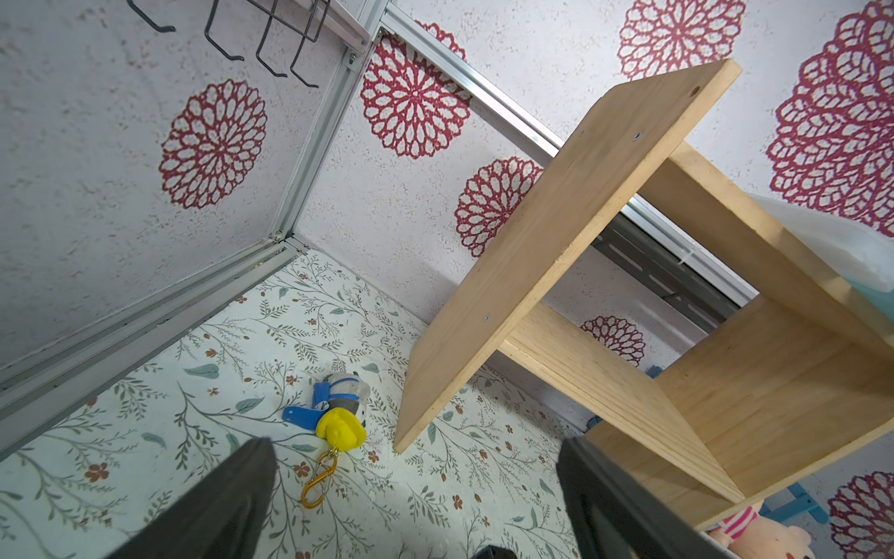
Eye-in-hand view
(1) From the jaws, how far left or right is the small yellow-and-blue keychain toy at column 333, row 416?
Solution: left: 0.105m
(2) What forward distance along the tool axis separates the fingertips from the small yellow-and-blue keychain toy?
Solution: 0.191m
